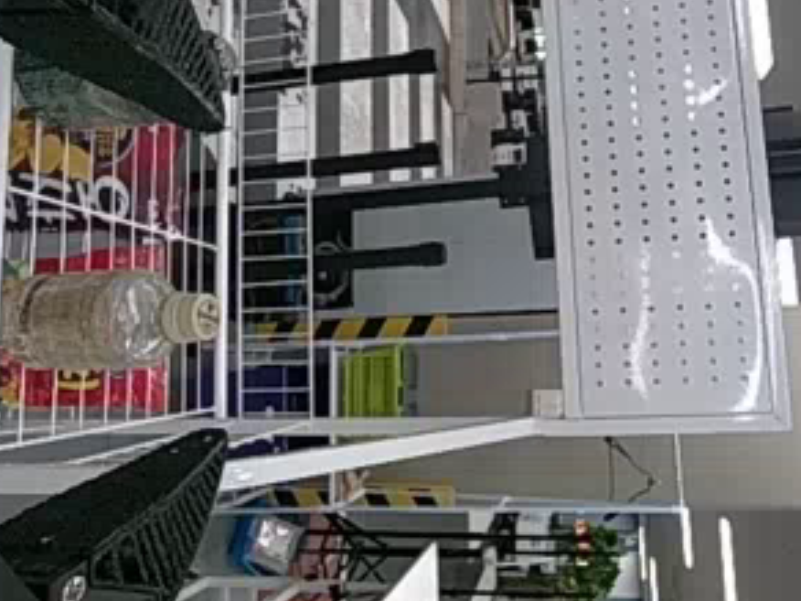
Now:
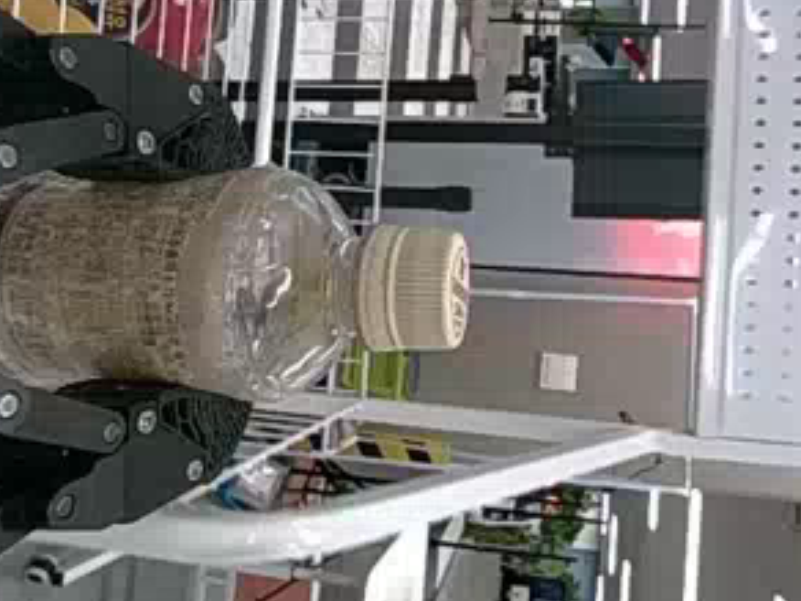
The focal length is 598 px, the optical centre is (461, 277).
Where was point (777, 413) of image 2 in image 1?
[623, 393]
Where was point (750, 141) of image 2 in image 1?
[579, 189]
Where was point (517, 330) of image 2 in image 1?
[506, 371]
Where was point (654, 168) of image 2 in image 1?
hidden
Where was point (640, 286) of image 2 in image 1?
hidden
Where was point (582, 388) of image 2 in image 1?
hidden
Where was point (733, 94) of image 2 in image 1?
[563, 155]
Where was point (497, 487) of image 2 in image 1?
[377, 452]
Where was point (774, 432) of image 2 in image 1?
[623, 408]
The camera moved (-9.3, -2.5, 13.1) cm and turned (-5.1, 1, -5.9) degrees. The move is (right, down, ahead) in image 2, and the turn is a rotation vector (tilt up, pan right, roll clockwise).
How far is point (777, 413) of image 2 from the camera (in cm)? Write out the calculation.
In image 1: (623, 393)
Lens distortion: small
With the camera's turn undone = (623, 393) rotated by (5.1, -1, 5.9) degrees = (600, 353)
Shift in x = 600 − 777 = -177 px
Pixels from centre = 600 − 461 = 139 px
Depth = (focal length × move right − pixels from centre × move ahead) ÷ shift = (598 × (-9.3) − 139 × 13.1) ÷ (-177) = (-5561.4 − 1820.9) ÷ (-177) = -7382.3 ÷ (-177) = 41.7 cm
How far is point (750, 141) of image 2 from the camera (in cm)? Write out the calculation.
In image 1: (579, 189)
Lens distortion: small
With the camera's turn undone = (579, 189) rotated by (5.1, -1, 5.9) degrees = (581, 147)
Shift in x = 581 − 750 = -169 px
Pixels from centre = 581 − 461 = 120 px
Depth = (focal length × move right − pixels from centre × move ahead) ÷ shift = (598 × (-9.3) − 120 × 13.1) ÷ (-169) = (-5561.4 − 1572) ÷ (-169) = -7133.4 ÷ (-169) = 42.2 cm
